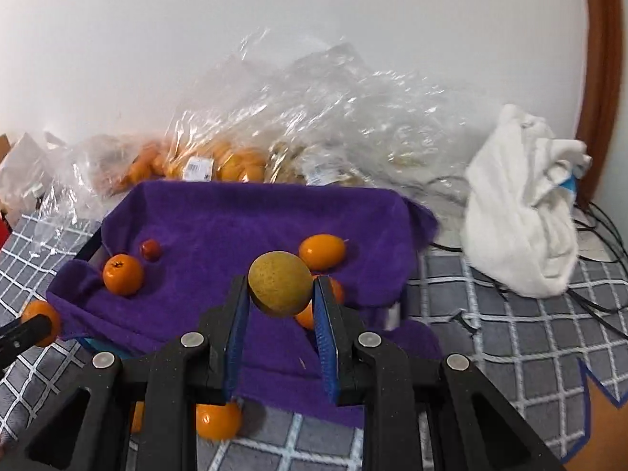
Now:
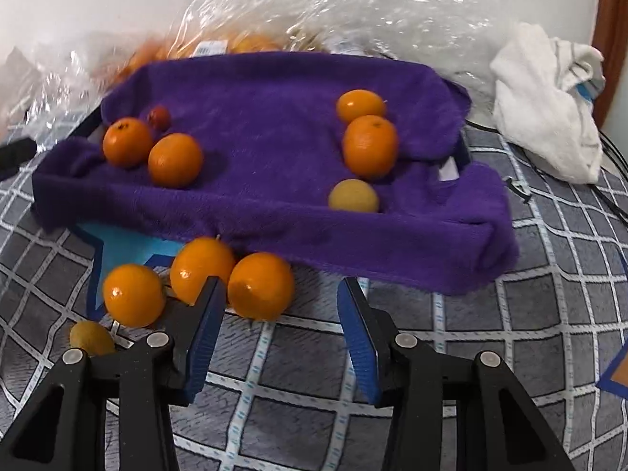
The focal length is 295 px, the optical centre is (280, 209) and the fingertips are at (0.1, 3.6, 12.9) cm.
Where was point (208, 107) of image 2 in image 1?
[193, 237]
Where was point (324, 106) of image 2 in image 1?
[292, 240]
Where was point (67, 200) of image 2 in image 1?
[76, 323]
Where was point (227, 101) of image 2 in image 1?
[209, 231]
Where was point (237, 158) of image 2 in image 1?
[213, 298]
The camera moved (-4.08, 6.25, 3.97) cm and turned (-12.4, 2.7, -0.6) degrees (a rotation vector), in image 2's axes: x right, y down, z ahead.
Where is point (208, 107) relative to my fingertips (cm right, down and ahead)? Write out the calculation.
Same point in image 1: (193, 237)
Lens distortion: too large to triangulate
Depth ≈ 27.0 cm
Right of the camera ≈ -7.0 cm
Down from the camera ≈ -10.0 cm
From the fingertips = (right, down, depth) - fingertips = (-7.0, -10.0, 27.0) - (0.1, 3.6, 12.9) = (-7.1, -13.6, 14.1) cm
Between the fingers? no
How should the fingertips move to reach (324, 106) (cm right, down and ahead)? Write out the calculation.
Same point in image 1: (292, 240)
Lens distortion: too large to triangulate
Depth ≈ 24.8 cm
Right of the camera ≈ 3.9 cm
Down from the camera ≈ -9.2 cm
From the fingertips = (right, down, depth) - fingertips = (3.9, -9.2, 24.8) - (0.1, 3.6, 12.9) = (3.8, -12.8, 11.9) cm
Between the fingers? no
